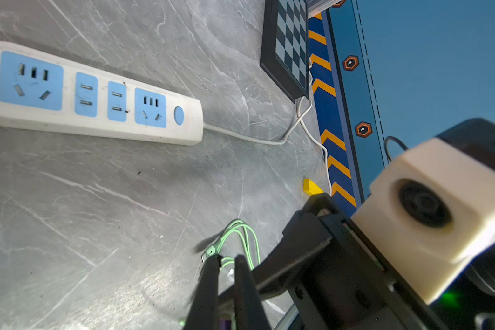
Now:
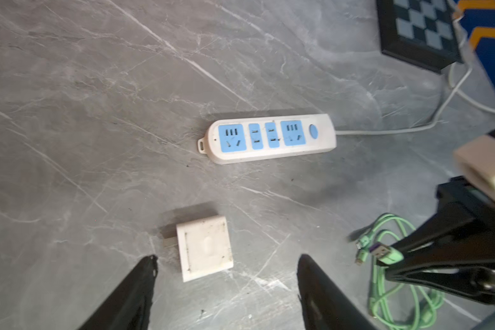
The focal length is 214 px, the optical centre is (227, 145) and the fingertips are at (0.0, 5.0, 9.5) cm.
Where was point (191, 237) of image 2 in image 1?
out of view
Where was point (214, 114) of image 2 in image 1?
[13, 36]
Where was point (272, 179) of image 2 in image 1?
[107, 168]
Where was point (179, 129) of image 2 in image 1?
out of view
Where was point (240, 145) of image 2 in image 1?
[47, 99]
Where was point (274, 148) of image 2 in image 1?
[116, 122]
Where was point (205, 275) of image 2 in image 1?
out of view
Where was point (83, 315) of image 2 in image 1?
out of view
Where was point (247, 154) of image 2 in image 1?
[62, 119]
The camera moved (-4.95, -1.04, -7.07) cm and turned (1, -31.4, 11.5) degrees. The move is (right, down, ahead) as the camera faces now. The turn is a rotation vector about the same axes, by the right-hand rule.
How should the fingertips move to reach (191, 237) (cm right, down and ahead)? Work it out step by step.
In image 1: out of view, so can't triangulate
Depth ~ 23.1 cm
Right of the camera ~ -4.0 cm
Down from the camera ~ 9.2 cm
Offset = (right, down, depth) - fingertips = (-4.0, 9.2, 23.1) - (0.0, 5.0, 9.5) = (-4.0, 4.2, 13.6) cm
Would closing now pinch that exact spot? no
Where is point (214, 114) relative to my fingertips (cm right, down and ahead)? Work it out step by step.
In image 1: (13, 36)
Lens distortion: small
Corrected for the turn = (13, 36) rotated by (-1, 31.4, -11.5) degrees = (165, 93)
Shift in x = 165 - 214 = -49 px
Pixels from centre = 165 - 227 = -62 px
Depth = (focal length * move right - pixels from centre * move ahead) / shift = (214 * (-4.95) - (-62) * (-7.07)) / (-49) = (-1059.3 - 438.34) / (-49) = -1497.64 / (-49) = 30.6 cm
Right of the camera ~ -1.9 cm
Down from the camera ~ -4.2 cm
Offset = (right, down, depth) - fingertips = (-1.9, -4.2, 30.6) - (0.0, 5.0, 9.5) = (-1.9, -9.2, 21.1) cm
Would closing now pinch that exact spot? no
